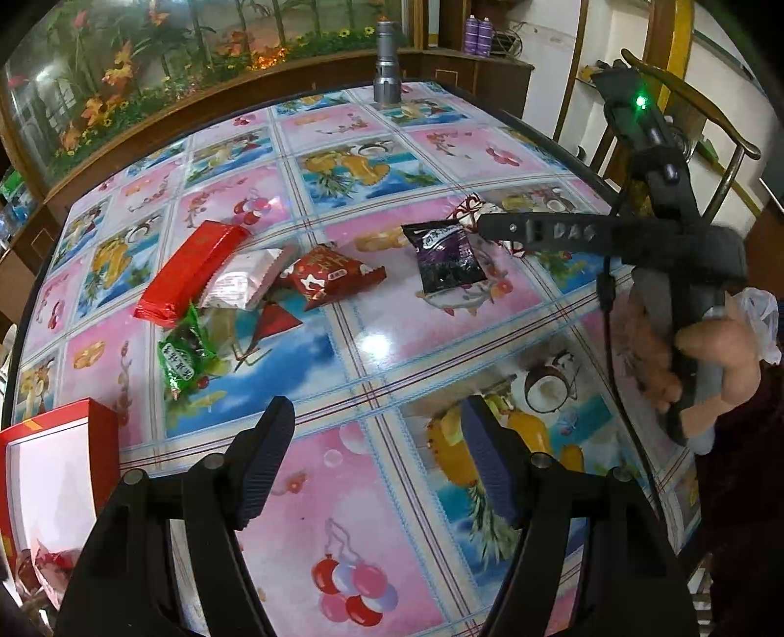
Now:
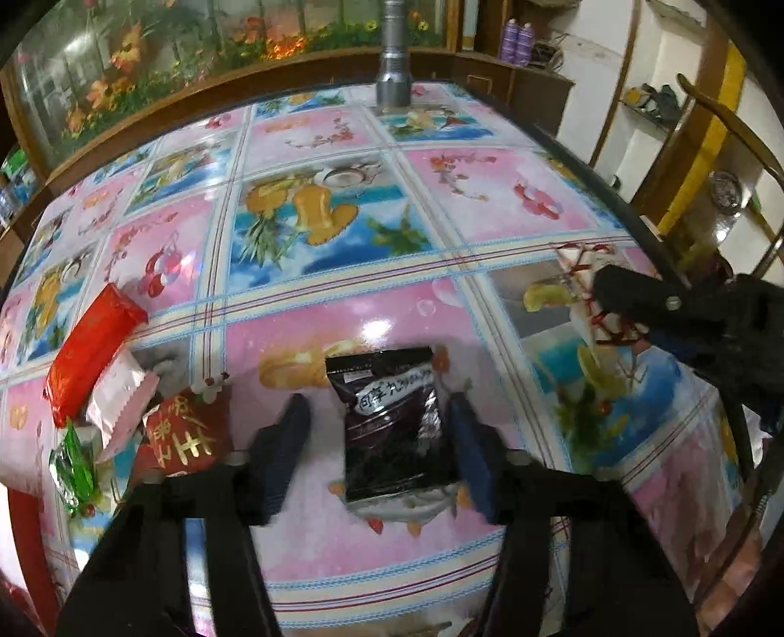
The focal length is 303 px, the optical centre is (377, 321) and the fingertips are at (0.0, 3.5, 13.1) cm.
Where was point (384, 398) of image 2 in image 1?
[438, 236]
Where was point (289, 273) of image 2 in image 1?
[358, 199]
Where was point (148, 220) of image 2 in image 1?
[218, 186]
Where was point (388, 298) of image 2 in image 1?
[423, 205]
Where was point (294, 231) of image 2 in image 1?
[351, 179]
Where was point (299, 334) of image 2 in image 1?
[376, 225]
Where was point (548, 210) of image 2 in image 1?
[511, 161]
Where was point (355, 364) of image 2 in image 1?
[417, 226]
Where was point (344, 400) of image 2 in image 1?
[415, 244]
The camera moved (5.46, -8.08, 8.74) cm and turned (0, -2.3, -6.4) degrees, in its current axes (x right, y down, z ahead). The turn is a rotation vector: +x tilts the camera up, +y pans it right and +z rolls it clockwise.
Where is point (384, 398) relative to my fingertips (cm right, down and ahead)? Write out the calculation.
Same point in image 1: (438, 236)
Lens distortion: small
Corrected for the turn = (438, 236) rotated by (0, 2.3, 6.4) degrees = (460, 243)
Disparity in y = 243 - 398 = -155 px
Pixels from centre = 243 - 321 = -78 px
Depth = (focal length · move down - pixels from centre · move ahead) / disparity = (303 · (-8.08) - (-78) · 8.74) / (-155) = (-2448.24 - (-681.72)) / (-155) = -1766.52 / (-155) = 11.4 cm
Right of the camera = (x - centre x) · depth / focal length = (384 - 377) · 11.4 / 303 = 0.3 cm
Down from the camera = (y - centre y) · depth / focal length = (398 - 321) · 11.4 / 303 = 2.9 cm
From the fingertips = (right, down, depth) - fingertips = (0.3, 2.9, 11.4) - (0.0, 3.5, 13.1) = (0.3, -0.6, -1.7) cm
Would closing now pinch that exact spot? yes
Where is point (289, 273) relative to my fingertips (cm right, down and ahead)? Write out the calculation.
Same point in image 1: (358, 199)
Lens distortion: small
Corrected for the turn = (358, 199) rotated by (0, 2.3, 6.4) degrees = (384, 198)
Disparity in x = 384 - 289 = 95 px
Pixels from centre = 384 - 377 = 7 px
Depth = (focal length · move right - pixels from centre · move ahead) / disparity = (303 · 5.46 - 7 · 8.74) / 95 = (1654.38 - 61.18) / 95 = 1593.2 / 95 = 16.8 cm
Right of the camera ≈ -5.0 cm
Down from the camera ≈ -2.7 cm
From the fingertips = (right, down, depth) - fingertips = (-5.0, -2.7, 16.8) - (0.0, 3.5, 13.1) = (-5.0, -6.2, 3.7) cm
Would closing now pinch that exact spot? no
